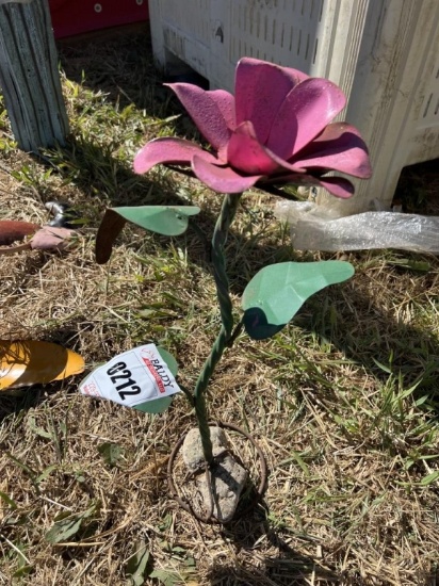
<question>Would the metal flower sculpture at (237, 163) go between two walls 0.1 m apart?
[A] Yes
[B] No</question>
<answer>[B]</answer>
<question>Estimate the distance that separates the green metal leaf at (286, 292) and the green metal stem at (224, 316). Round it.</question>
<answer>0.1 m</answer>
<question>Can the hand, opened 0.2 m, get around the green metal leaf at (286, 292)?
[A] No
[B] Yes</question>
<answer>[B]</answer>
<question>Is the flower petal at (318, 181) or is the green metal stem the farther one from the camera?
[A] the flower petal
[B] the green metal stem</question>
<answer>[B]</answer>
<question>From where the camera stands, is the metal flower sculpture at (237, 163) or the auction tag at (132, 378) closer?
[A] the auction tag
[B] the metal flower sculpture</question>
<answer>[B]</answer>
